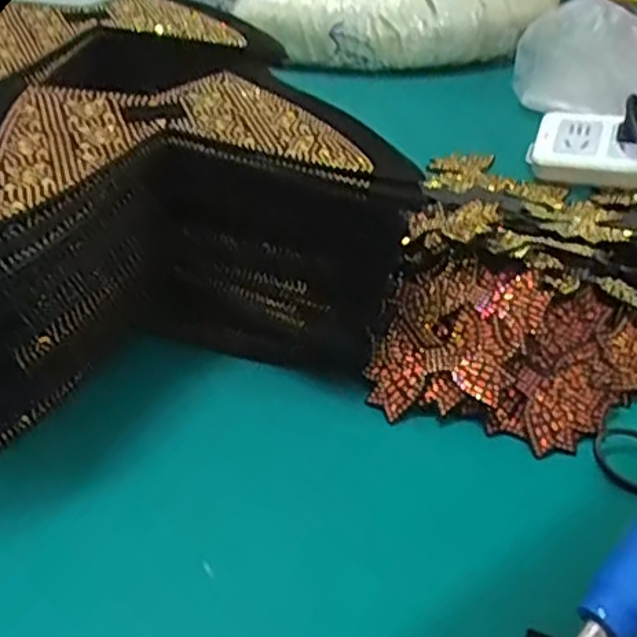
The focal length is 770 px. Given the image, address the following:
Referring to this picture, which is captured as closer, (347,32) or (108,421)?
(108,421)

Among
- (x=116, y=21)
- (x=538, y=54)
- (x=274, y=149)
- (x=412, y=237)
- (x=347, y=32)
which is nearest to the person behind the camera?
(x=274, y=149)

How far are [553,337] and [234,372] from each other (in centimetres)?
17.9

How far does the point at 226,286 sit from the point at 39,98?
0.456 ft

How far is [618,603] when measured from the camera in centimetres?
26.8

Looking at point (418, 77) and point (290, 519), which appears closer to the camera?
point (290, 519)

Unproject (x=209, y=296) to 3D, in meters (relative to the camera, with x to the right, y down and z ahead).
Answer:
(-0.063, -0.013, 0.447)

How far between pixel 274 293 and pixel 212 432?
8.3 cm

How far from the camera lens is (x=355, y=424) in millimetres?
416

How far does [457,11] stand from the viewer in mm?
789

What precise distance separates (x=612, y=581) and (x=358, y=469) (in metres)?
0.157

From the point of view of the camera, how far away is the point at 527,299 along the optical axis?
0.426 m

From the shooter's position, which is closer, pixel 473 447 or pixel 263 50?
pixel 473 447

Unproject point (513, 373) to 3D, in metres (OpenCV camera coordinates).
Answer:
(0.104, 0.029, 0.411)

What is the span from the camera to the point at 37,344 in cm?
38.1

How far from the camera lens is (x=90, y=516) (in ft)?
1.323

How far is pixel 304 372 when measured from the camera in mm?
433

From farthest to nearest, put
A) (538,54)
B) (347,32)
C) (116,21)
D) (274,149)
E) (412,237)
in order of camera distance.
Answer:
(347,32) > (538,54) > (116,21) > (412,237) > (274,149)

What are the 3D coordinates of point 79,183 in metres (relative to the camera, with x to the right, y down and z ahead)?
(-0.108, -0.061, 0.351)

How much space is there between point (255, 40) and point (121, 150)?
0.234m

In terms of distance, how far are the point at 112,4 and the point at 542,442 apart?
1.456 feet

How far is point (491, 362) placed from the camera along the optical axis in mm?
411

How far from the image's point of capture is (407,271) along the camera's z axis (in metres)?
0.458
